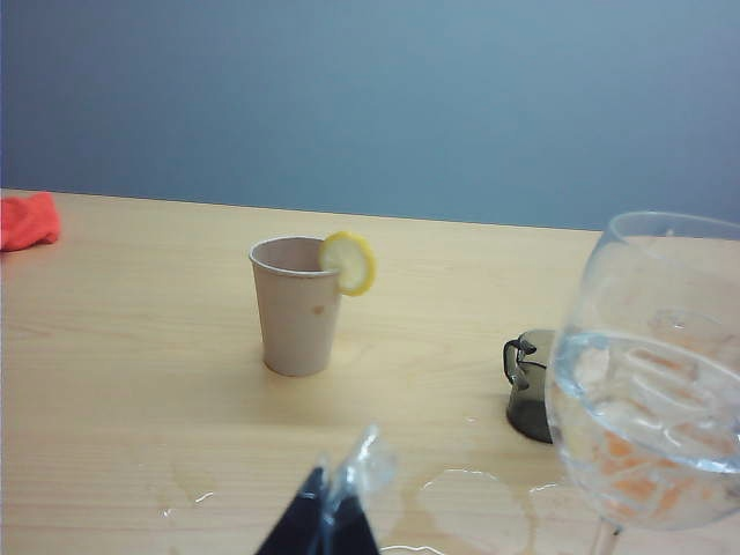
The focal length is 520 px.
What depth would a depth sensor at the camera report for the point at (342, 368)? Around 424 mm
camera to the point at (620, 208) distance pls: Around 825 mm
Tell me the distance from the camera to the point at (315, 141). Around 748 mm
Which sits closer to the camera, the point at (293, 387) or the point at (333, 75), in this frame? The point at (293, 387)
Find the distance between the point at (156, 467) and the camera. Around 311 mm
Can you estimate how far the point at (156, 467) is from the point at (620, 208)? Around 756 mm
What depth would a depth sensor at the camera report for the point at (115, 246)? Around 598 mm
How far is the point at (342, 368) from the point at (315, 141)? Around 426 mm
